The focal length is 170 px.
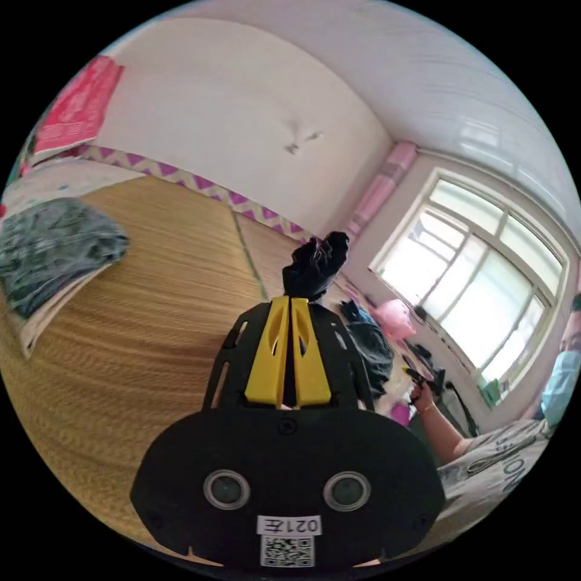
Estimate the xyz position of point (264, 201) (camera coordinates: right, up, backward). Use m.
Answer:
(-0.354, 1.188, -1.977)

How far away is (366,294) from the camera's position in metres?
2.208

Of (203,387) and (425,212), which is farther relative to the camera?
(425,212)

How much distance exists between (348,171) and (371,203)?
1.940 ft

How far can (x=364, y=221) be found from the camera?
7.562ft

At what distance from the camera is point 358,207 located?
91.13 inches

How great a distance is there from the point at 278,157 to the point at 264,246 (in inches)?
52.39

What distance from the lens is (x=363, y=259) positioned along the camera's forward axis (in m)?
2.341

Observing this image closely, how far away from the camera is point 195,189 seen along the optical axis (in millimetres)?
1525

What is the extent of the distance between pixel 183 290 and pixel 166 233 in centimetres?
39.4

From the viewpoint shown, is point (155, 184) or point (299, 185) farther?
point (299, 185)

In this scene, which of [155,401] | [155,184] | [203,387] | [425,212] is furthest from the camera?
[425,212]

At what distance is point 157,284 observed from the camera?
0.399 metres

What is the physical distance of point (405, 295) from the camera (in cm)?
195.3

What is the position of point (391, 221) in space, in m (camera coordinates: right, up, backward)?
(1.445, 1.064, -2.082)

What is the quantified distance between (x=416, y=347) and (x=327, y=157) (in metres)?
2.584

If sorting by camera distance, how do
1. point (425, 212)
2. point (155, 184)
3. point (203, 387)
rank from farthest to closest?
point (425, 212), point (155, 184), point (203, 387)

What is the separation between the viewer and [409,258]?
6.537 ft

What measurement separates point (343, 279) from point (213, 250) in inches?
69.95

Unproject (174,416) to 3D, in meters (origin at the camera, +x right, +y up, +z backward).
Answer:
(-0.196, -0.202, -0.200)

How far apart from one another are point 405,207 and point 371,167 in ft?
2.825

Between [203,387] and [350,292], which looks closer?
[203,387]

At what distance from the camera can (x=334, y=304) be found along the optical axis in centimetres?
113.4
